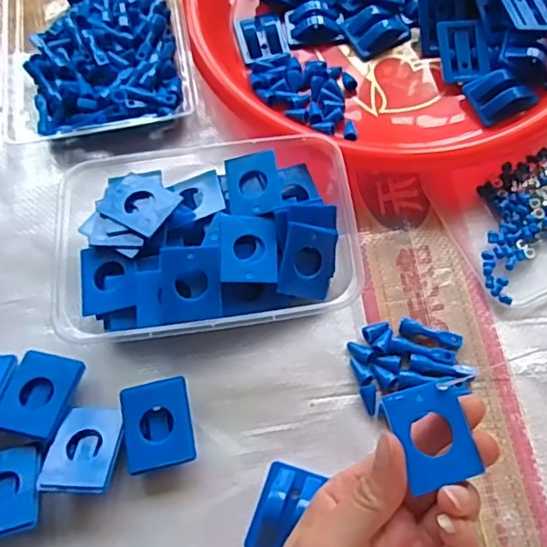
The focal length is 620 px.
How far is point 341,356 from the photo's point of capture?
357mm

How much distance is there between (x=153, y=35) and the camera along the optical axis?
1.461 feet

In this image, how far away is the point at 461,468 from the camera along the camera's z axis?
0.815 feet

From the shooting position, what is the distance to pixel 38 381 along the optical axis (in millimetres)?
358

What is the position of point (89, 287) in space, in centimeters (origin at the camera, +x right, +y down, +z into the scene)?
(-10.1, 0.7, 36.6)

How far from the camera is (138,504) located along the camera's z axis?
0.34 m

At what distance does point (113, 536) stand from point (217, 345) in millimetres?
109

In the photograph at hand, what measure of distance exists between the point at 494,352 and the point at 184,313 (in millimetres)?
177

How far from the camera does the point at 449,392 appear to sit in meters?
0.26

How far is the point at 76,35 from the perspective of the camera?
44.9 centimetres

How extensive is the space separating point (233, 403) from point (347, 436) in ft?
0.21

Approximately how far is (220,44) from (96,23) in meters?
0.09

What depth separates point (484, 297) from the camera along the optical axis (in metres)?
0.36

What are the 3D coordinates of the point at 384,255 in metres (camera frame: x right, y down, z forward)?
(0.071, -0.011, 0.380)

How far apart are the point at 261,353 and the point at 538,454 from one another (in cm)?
16.3

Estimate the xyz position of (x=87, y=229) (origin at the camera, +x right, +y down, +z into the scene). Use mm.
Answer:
(-106, -27, 378)

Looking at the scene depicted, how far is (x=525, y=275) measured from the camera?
1.183 feet

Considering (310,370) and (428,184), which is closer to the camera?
(310,370)

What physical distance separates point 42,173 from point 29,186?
0.040 ft
